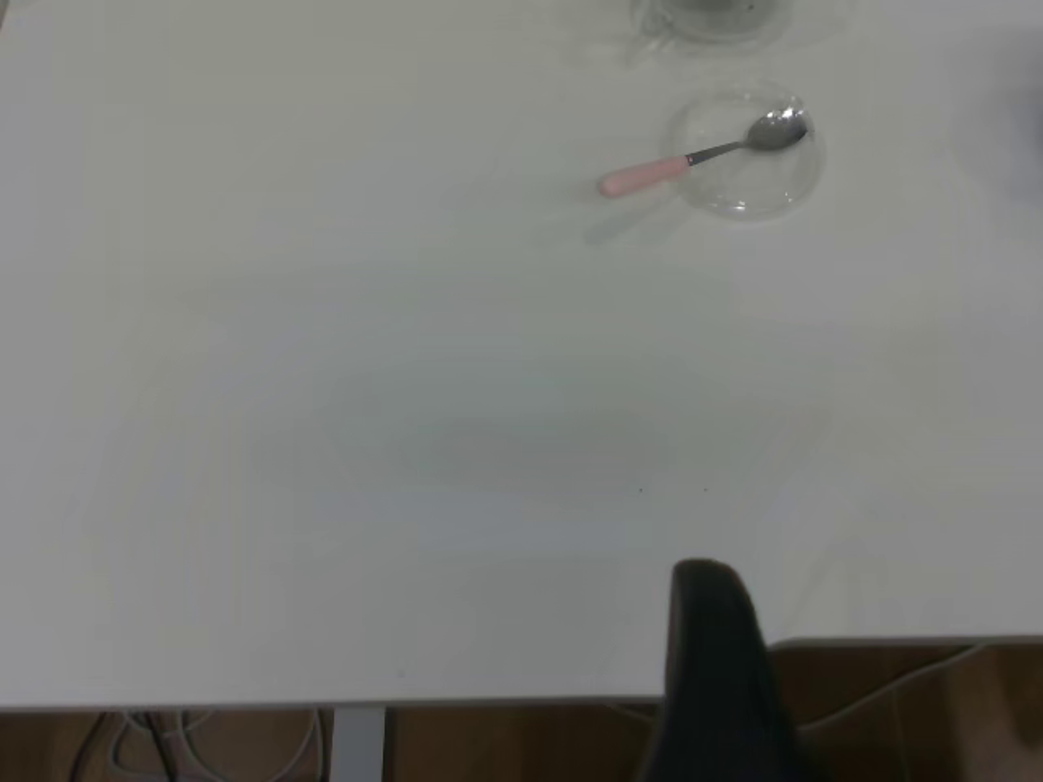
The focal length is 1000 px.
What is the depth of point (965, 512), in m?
0.478
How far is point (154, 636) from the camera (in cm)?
45.6
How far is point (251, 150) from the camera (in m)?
0.573
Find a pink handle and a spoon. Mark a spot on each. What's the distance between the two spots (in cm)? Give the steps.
Pink handle: at (621, 183), depth ≈ 56.1 cm
Spoon: at (779, 129), depth ≈ 57.3 cm
Offset across the image ≈ 9.7 cm
Depth offset = 57.3 − 56.1 = 1.2 cm
Straight-line distance = √(offset across the image² + depth offset²) = √(9.7² + 1.2²) = 9.8 cm
